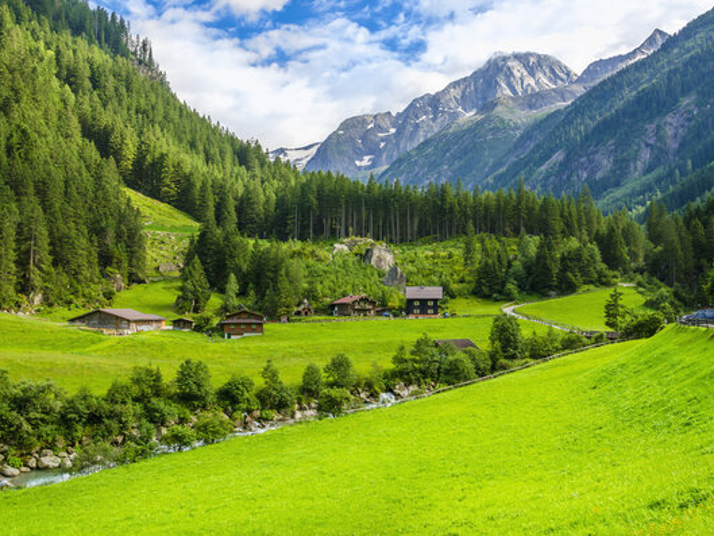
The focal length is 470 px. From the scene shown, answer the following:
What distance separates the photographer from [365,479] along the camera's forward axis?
1100 inches

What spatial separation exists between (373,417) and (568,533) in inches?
1441

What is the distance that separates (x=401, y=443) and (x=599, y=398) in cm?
1553

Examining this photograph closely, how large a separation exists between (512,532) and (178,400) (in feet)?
160

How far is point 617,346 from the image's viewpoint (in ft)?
224

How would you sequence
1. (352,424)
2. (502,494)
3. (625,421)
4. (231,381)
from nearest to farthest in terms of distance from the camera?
1. (502,494)
2. (625,421)
3. (352,424)
4. (231,381)

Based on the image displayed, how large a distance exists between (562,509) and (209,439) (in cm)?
3926

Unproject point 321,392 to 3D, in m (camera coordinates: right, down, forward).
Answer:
(-4.39, 15.45, 57.89)

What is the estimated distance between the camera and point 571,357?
69114 mm

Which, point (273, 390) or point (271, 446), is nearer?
point (271, 446)

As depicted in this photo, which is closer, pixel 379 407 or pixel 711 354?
pixel 711 354

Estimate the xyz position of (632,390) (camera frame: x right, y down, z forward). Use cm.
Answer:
(1982, 887, 3404)

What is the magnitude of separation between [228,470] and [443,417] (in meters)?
19.6

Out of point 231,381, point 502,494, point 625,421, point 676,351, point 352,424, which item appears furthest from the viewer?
point 231,381

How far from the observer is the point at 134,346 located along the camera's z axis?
248 feet

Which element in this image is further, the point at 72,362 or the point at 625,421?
the point at 72,362

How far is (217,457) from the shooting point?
4095 cm

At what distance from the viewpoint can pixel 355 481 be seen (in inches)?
1101

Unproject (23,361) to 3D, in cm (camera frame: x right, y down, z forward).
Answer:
(-4289, 1201, 5921)

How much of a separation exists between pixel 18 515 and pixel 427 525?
2706cm

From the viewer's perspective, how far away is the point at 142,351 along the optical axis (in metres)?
74.2

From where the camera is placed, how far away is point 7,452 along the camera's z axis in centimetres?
4345

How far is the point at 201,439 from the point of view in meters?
48.6
